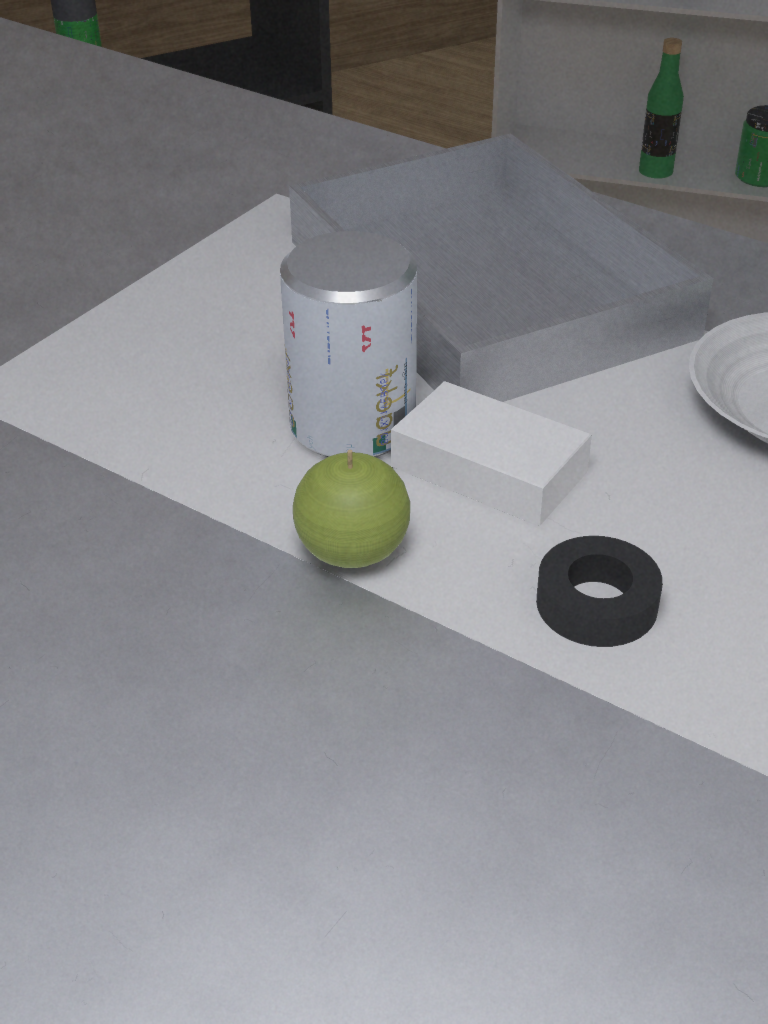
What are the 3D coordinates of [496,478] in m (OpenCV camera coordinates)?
(0.060, -0.018, 0.716)

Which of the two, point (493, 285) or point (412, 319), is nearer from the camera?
point (412, 319)

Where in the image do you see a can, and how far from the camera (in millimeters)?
[349, 340], 708 millimeters

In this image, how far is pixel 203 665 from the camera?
0.642 m

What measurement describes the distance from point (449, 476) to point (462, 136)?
2.626m

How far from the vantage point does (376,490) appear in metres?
0.662

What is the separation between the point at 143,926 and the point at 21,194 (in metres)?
0.662

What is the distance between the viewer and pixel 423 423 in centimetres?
74.4

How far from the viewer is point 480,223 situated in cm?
97.4

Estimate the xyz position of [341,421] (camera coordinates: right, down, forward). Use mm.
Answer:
(-24, -50, 742)

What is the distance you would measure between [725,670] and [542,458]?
0.504ft

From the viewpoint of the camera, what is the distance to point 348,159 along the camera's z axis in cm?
106.5

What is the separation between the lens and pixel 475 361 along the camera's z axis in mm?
777

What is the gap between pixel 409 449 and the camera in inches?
29.21

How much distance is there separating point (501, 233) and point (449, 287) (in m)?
0.085

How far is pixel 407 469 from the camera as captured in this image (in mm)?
752

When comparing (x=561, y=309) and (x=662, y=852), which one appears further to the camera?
(x=561, y=309)

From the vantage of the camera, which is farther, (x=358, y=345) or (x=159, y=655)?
(x=358, y=345)
